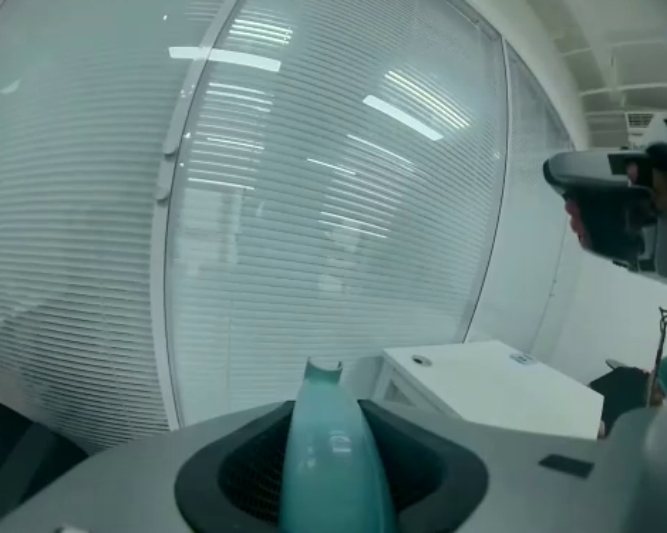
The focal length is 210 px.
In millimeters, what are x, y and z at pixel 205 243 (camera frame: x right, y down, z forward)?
(-275, -56, 424)

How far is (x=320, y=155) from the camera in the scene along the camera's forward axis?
1.600ft

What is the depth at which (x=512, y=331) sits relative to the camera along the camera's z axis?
1050mm

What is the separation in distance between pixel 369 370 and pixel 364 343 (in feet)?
0.39

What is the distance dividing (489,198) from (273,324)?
906 mm

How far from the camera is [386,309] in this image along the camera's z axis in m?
0.65

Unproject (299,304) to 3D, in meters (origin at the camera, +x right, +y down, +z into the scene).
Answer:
(-0.088, 0.098, 0.537)

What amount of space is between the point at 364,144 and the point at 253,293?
0.46m

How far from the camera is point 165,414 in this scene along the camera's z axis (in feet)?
1.40

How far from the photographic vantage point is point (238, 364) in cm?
49.9

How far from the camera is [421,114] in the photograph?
22.34 inches

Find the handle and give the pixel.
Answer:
[337,505]

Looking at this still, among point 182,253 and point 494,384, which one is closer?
point 182,253

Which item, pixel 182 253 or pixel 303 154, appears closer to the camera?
pixel 182 253

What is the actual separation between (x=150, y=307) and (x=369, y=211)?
1.918 ft

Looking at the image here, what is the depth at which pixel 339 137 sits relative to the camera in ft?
1.62

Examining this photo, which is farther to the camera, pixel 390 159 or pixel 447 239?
pixel 447 239

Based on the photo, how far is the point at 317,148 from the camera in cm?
48.1
